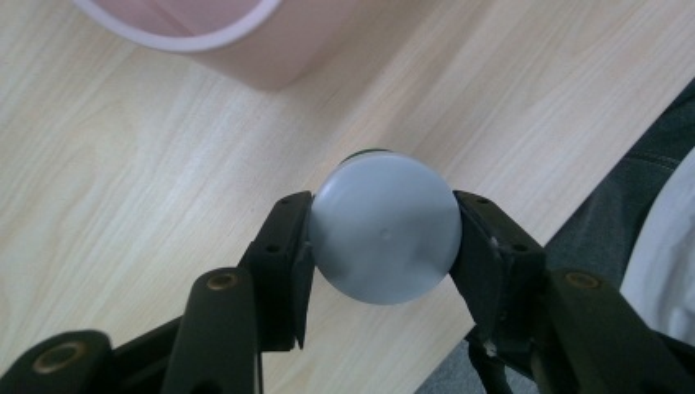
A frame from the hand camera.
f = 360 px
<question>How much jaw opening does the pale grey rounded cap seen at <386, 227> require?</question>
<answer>Maybe 40 millimetres.</answer>
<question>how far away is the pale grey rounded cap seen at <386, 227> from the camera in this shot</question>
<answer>That's 90 millimetres.</answer>
